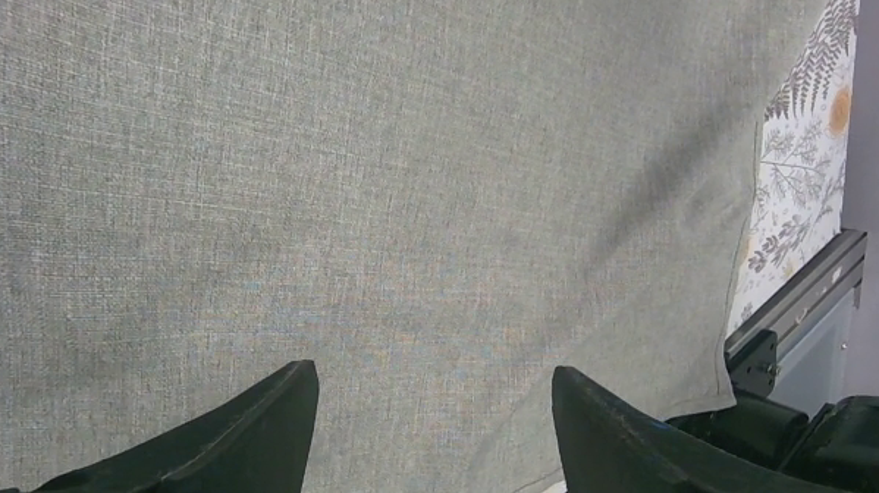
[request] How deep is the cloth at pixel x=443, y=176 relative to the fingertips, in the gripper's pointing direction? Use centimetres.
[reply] 12.3 cm
